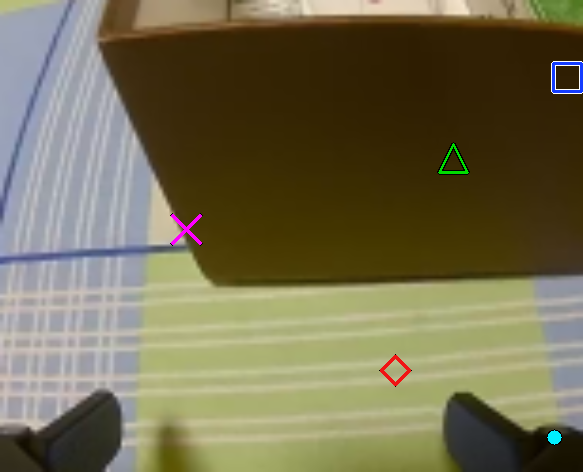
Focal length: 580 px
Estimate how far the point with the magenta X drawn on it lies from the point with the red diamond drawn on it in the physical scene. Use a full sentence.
The straight-line distance between the point with the red diamond drawn on it and the point with the magenta X drawn on it is 8.6 centimetres.

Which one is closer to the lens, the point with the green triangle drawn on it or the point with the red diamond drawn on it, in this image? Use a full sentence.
The point with the green triangle drawn on it and the point with the red diamond drawn on it differ in depth, and the closer of them is the point with the green triangle drawn on it.

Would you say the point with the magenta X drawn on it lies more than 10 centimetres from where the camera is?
Yes.

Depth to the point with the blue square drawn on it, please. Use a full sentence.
The point with the blue square drawn on it lies at roughly 11.3 centimetres from the camera.

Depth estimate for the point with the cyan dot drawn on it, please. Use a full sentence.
In this image, the depth of the point with the cyan dot drawn on it is roughly 9.4 centimetres.

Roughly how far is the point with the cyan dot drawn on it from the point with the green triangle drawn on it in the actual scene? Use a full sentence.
The real-world distance between the point with the cyan dot drawn on it and the point with the green triangle drawn on it is approximately 7.4 centimetres.

